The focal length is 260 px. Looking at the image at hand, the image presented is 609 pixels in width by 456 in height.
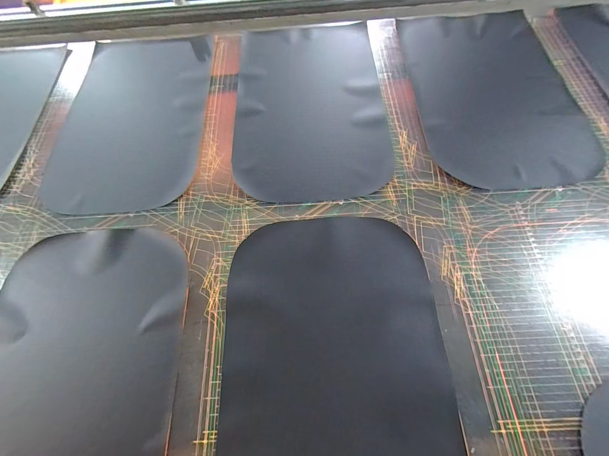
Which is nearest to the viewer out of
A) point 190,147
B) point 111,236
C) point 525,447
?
point 525,447

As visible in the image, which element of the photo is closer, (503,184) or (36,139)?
(503,184)

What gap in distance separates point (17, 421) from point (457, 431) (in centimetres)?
61.5

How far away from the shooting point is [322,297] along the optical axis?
465mm

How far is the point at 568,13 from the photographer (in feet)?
2.155

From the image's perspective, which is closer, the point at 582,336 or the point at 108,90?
the point at 582,336

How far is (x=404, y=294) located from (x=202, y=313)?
0.331 metres

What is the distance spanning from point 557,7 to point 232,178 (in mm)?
900

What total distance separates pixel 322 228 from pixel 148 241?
0.313m

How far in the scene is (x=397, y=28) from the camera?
0.668m

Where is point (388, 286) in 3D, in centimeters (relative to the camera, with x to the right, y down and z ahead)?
(14.3, 9.9, 44.8)

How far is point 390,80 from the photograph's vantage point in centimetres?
59.7

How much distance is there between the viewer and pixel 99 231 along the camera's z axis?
0.489 meters

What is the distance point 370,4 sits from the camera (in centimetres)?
70.6

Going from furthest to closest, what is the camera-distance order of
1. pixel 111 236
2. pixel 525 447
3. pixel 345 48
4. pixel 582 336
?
pixel 345 48 > pixel 111 236 > pixel 582 336 > pixel 525 447

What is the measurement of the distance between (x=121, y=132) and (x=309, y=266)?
1.626 feet

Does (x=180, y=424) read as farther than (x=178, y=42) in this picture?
No

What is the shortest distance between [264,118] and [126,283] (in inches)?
16.36

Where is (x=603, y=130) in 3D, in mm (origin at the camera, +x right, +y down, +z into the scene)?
(593, -193, 522)

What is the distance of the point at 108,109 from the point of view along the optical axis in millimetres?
593

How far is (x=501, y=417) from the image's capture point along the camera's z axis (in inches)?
13.83

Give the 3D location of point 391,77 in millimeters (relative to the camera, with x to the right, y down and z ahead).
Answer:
(198, -342, 601)

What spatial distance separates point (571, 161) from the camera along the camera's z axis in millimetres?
491
